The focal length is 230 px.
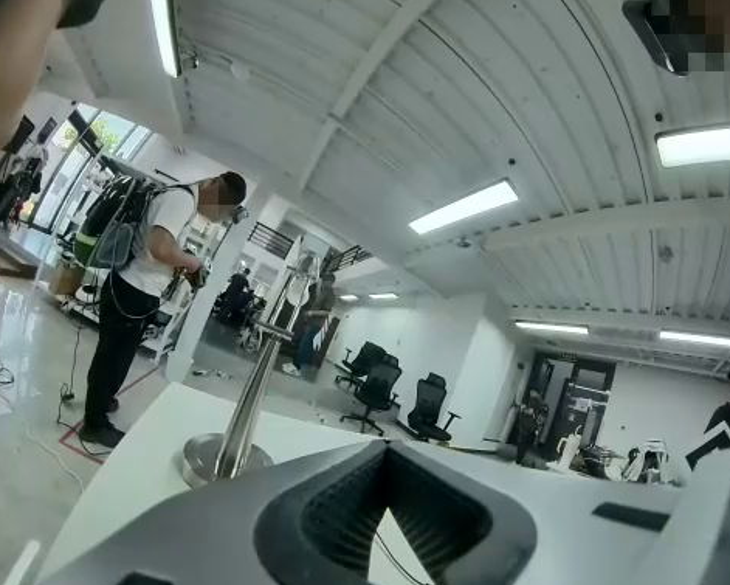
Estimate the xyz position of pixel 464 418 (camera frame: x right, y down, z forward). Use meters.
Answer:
(1.653, 2.073, 3.326)

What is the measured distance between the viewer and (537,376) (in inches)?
166.53

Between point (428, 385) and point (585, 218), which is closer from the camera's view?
point (585, 218)

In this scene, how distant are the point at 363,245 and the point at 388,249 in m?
0.43

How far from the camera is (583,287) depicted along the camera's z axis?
237.2 centimetres

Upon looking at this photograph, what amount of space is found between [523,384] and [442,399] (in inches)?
109.32

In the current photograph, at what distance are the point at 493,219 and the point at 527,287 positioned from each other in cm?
149.2

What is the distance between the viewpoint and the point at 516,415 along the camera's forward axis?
4.02 metres

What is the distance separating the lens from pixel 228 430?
277 mm

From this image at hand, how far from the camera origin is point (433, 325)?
166.52 inches

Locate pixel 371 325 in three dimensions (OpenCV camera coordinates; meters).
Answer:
(0.146, 0.786, 5.624)

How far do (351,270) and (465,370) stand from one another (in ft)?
10.80

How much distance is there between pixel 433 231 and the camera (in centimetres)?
304.5

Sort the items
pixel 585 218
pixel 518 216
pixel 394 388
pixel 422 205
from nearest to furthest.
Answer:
pixel 585 218
pixel 518 216
pixel 422 205
pixel 394 388

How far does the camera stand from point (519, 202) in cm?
192.4

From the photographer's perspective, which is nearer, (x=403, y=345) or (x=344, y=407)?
(x=344, y=407)

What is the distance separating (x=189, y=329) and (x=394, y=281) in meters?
3.78

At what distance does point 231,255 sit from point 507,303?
439.7 centimetres

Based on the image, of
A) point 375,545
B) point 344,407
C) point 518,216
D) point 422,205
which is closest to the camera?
point 375,545

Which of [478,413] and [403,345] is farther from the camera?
[403,345]

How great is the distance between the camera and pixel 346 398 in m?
3.42

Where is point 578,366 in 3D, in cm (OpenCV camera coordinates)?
(445.2, 140.4, 358.0)

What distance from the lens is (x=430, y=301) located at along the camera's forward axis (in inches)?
180.69
